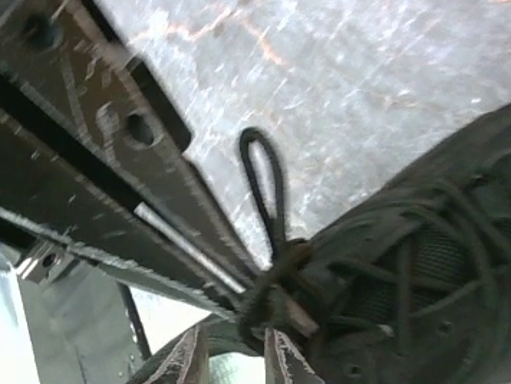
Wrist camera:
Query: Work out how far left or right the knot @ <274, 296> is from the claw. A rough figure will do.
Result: 1 centimeter to the right
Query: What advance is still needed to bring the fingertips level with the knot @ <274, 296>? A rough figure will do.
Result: 2 centimeters
